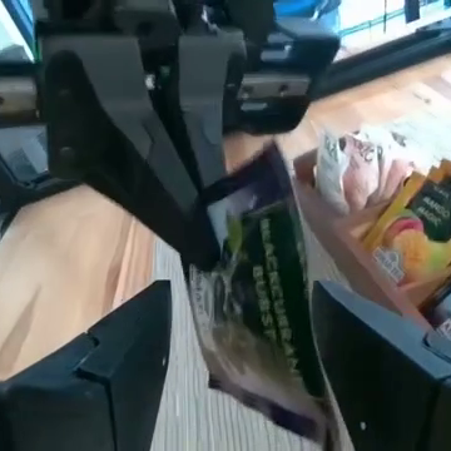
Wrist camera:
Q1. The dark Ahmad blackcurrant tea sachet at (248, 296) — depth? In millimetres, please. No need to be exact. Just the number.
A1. 107

